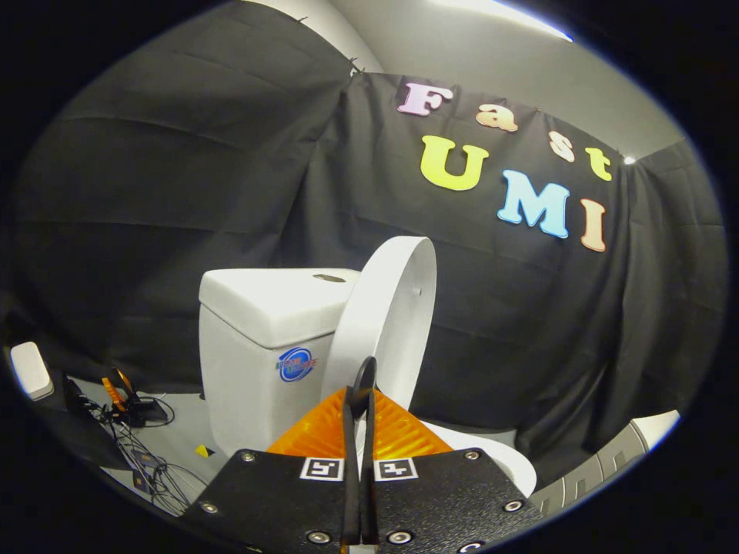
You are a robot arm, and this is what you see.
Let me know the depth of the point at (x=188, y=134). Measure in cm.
49.9 centimetres
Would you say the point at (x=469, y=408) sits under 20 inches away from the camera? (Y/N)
N
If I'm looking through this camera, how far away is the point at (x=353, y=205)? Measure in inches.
37.9 inches
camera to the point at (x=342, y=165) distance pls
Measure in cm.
96.5 centimetres
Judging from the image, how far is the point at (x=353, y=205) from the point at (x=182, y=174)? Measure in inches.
25.6 inches
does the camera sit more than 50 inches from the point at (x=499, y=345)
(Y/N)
N
